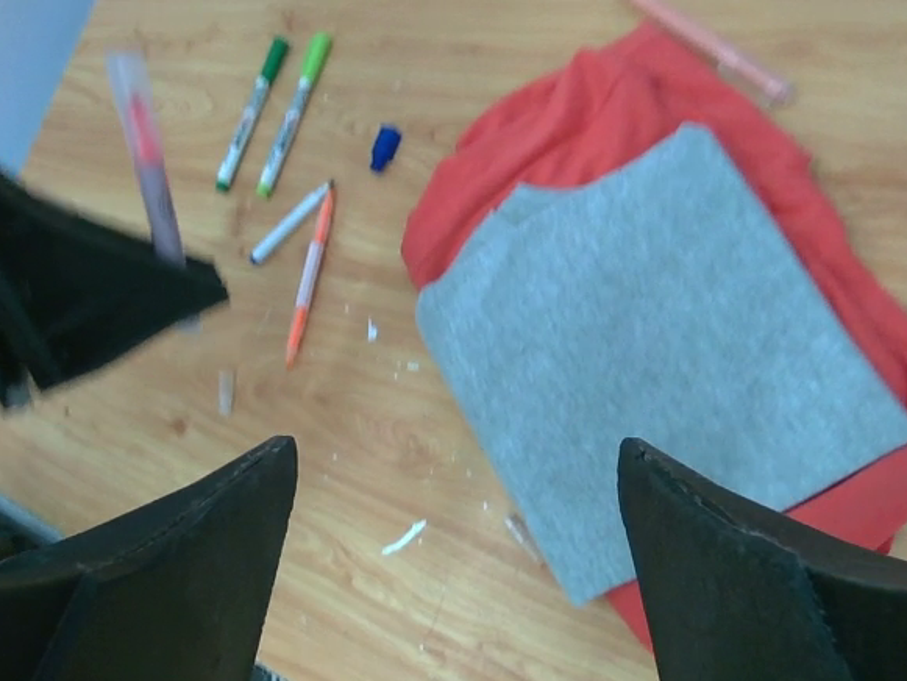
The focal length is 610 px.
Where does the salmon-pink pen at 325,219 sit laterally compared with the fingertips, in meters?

0.092m left.

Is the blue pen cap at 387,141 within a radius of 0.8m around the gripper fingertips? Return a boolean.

True

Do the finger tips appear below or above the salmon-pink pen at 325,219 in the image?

Below.

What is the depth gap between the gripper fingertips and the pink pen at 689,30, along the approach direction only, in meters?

0.318m.

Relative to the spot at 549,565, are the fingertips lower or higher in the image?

Higher.

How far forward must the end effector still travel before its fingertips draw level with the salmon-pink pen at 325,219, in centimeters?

28.8cm.

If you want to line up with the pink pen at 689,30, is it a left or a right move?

Right.

